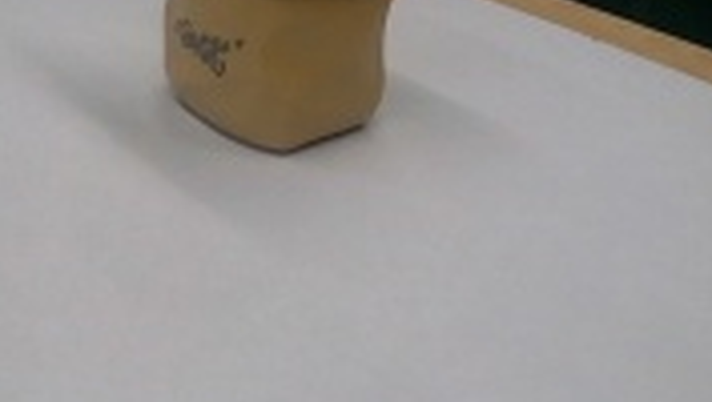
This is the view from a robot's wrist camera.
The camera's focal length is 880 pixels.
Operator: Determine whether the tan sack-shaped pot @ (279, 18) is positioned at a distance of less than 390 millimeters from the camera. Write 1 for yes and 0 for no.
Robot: 1
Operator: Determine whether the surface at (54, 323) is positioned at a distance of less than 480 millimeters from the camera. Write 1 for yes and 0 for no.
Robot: 1
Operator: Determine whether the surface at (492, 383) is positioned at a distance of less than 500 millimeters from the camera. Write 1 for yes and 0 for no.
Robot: 1
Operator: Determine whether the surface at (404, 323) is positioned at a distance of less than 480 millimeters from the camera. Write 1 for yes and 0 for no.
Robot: 1
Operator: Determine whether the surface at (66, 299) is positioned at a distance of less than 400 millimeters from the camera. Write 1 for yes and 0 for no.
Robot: 1
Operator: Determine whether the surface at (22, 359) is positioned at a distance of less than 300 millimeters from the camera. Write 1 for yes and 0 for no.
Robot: 1
